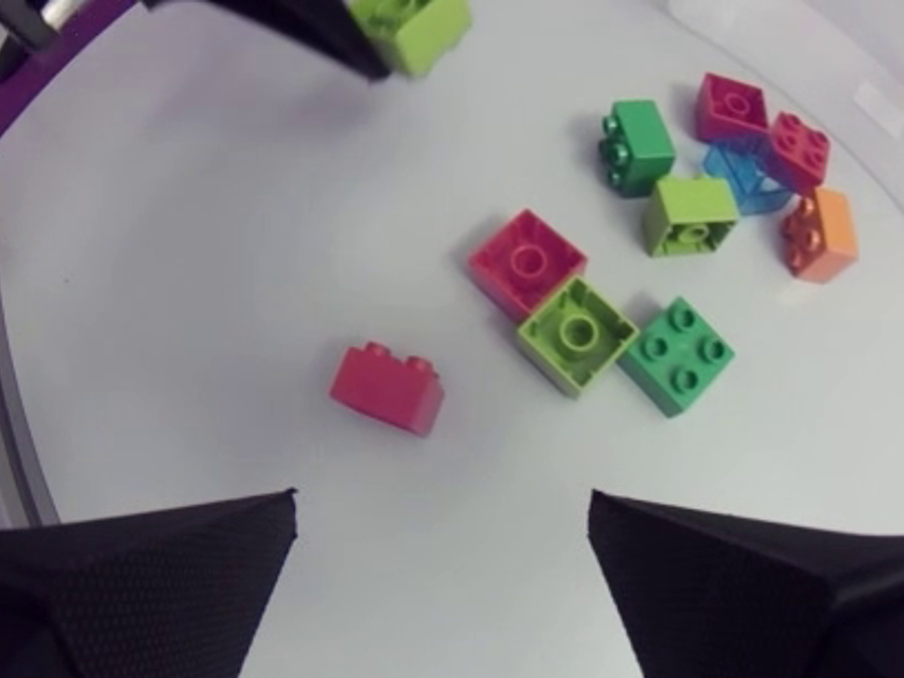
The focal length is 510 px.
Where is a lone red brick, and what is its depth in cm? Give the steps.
Location: (385, 385)
Edges: (376, 421), (400, 356)
Span in the image = √((400 − 376)² + (421 − 356)²) = 69 px
Real span ≈ 2.3 cm
Distance from the camera = focal length × real span ÷ span in the image = 510 × 2.3 ÷ 69 = 17.0 cm
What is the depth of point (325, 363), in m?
0.205
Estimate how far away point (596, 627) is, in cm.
16.9
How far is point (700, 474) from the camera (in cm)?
17.6
